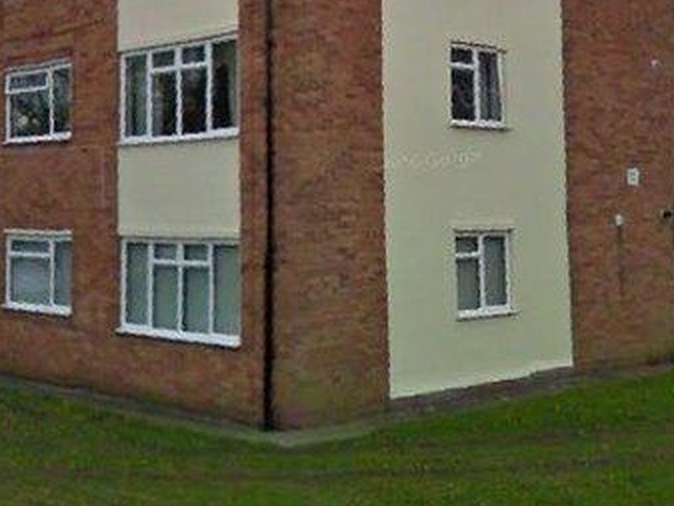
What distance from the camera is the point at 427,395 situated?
44.3 ft

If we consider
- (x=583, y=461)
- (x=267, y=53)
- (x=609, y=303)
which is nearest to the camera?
(x=583, y=461)

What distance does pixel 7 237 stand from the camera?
1715 centimetres

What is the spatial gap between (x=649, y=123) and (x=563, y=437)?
22.5ft

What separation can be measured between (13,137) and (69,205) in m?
1.98

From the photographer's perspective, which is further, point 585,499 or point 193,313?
point 193,313

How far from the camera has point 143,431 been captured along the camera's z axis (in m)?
12.8

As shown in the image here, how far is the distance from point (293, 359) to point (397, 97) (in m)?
3.18

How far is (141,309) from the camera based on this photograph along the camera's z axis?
14.6 meters

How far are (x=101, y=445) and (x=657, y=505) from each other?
233 inches

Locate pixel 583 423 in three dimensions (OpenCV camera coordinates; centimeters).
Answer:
(245, 167, 1201)

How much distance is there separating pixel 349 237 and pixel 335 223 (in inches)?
9.0

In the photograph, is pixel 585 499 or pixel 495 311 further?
pixel 495 311

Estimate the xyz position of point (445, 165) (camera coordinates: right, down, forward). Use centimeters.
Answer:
(126, -103, 1388)

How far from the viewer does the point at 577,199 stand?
15431 millimetres

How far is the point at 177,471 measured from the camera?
1046cm

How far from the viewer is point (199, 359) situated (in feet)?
44.3

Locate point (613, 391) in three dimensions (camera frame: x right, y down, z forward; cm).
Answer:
(318, 157, 1387)

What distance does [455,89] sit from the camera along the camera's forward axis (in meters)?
14.2

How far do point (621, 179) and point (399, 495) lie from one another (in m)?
8.53

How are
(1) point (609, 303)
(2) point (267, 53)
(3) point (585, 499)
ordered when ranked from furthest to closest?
(1) point (609, 303), (2) point (267, 53), (3) point (585, 499)

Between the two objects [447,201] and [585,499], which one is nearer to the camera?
[585,499]

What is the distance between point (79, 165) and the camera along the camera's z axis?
15.6 m
